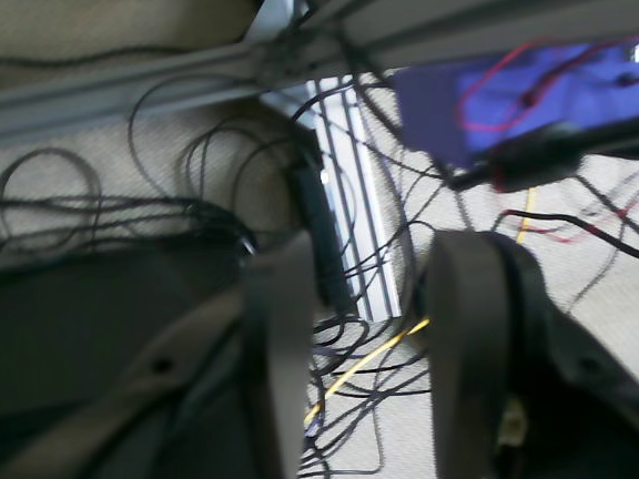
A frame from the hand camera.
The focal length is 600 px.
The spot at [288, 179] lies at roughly 45.5 centimeters from the camera.
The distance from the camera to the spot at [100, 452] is 6.8 centimeters.
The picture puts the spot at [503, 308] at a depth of 8.5 centimeters.
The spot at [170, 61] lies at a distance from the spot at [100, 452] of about 38.7 centimeters.
